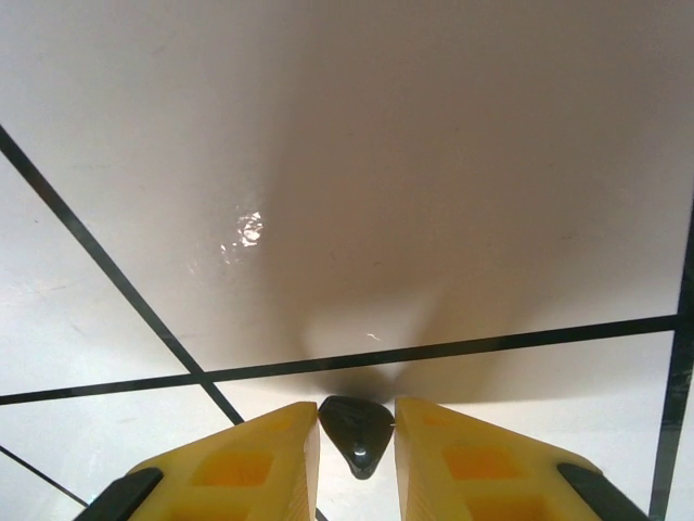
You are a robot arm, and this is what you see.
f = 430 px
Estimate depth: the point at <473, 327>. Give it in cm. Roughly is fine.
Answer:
8 centimetres, roughly.
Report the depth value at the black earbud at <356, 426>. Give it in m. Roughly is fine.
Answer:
Depth: 0.09 metres.
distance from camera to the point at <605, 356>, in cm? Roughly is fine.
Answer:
Estimated at 8 centimetres.
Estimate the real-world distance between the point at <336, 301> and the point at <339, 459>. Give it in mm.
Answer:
Straight line: 61 millimetres.
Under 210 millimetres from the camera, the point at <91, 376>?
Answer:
yes
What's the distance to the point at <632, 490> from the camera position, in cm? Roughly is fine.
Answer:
Its depth is about 11 centimetres.
